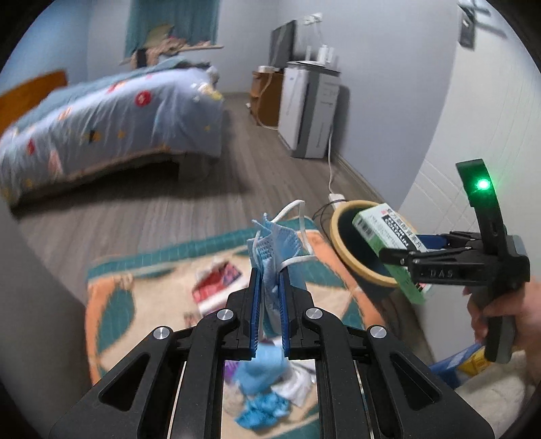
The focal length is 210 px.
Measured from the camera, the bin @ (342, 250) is 394 mm away.
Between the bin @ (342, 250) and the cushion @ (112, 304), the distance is 455 mm.
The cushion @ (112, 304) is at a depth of 275 mm.
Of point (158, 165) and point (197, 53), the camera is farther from point (197, 53).
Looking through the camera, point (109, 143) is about 684 mm away.
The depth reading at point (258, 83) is 1515 mm.
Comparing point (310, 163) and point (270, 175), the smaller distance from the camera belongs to point (270, 175).
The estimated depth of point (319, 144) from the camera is 1253 mm.
